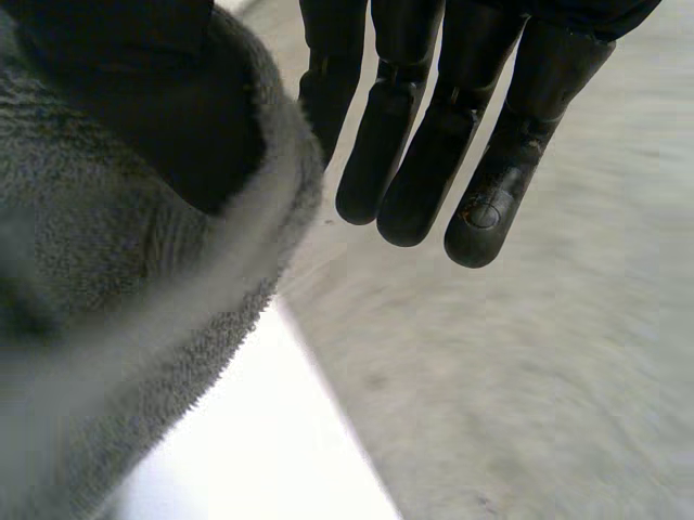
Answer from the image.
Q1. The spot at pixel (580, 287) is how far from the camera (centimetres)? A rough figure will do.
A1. Roughly 57 centimetres

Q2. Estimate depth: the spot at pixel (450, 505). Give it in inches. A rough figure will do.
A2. Roughly 22 inches

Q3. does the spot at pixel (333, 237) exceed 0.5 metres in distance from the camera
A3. Yes

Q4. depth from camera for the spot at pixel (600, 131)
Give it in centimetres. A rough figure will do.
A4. Roughly 60 centimetres

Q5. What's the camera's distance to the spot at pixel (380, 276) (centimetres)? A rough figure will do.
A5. Roughly 67 centimetres

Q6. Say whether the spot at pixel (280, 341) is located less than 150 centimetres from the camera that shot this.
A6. Yes

